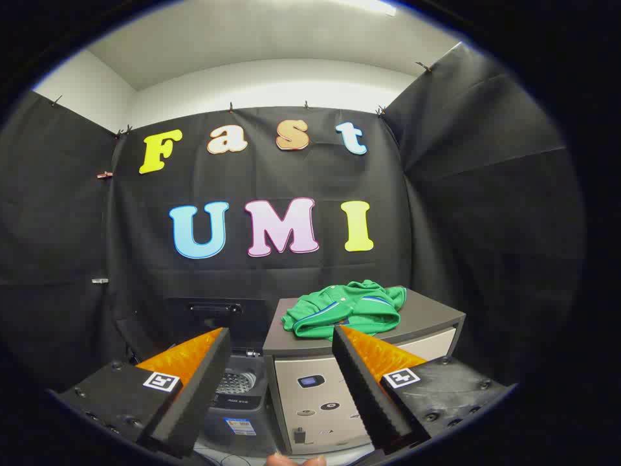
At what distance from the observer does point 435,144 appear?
0.800 meters

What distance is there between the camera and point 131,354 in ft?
2.380

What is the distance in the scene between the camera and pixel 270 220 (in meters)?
1.033

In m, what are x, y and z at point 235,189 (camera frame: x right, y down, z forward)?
(-0.379, -0.261, 1.016)

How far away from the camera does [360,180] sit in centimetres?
112.7

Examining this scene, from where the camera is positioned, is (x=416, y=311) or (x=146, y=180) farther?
(x=146, y=180)

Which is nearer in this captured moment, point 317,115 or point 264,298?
point 264,298

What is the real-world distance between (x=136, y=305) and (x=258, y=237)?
0.849 metres

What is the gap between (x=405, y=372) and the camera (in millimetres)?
68

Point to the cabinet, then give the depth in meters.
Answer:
(432, 318), 0.329 meters

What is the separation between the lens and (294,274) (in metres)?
1.022

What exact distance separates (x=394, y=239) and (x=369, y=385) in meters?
1.110

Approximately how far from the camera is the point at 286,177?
3.529 feet

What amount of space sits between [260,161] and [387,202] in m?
0.731

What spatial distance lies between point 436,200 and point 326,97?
106.0 cm

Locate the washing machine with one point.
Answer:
[239,413]

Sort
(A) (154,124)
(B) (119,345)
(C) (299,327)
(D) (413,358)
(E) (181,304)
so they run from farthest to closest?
(A) (154,124) → (B) (119,345) → (E) (181,304) → (C) (299,327) → (D) (413,358)

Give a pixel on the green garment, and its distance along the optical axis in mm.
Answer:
(345, 310), 360 mm

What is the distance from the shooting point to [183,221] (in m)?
0.936

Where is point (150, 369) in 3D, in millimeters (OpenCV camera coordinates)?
(-76, 78, 59)
